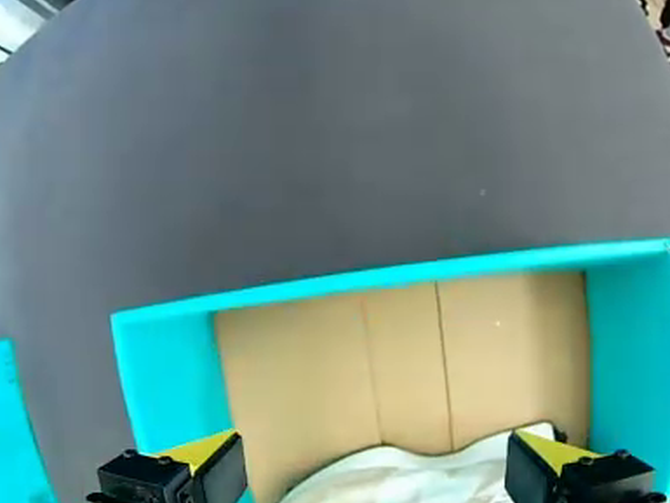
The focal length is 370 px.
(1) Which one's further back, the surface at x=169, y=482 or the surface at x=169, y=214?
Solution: surface at x=169, y=214
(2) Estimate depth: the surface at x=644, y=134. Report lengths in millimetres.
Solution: 292
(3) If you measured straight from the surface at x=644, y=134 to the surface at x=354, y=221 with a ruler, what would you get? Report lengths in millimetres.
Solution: 347
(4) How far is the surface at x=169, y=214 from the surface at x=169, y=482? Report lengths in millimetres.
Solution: 346
